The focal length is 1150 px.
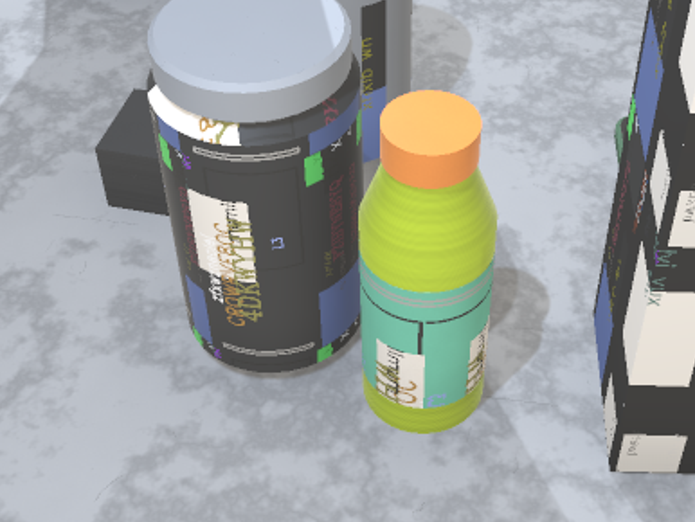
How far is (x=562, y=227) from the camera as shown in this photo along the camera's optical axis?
480mm

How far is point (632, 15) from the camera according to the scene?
0.586 m

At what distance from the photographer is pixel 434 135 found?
0.332 m

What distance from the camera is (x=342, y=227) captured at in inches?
15.37

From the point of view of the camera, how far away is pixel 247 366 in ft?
1.393

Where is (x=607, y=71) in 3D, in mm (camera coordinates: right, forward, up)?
(127, 554, 93)

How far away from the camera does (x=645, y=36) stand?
0.346 m

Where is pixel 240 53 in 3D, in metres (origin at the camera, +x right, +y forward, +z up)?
(-0.032, 0.346, 0.062)

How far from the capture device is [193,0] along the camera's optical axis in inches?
14.38

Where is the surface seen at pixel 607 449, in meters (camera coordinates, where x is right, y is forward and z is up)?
(0.091, 0.403, -0.066)

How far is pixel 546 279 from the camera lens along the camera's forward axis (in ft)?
1.510

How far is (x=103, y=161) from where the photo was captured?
0.478 meters
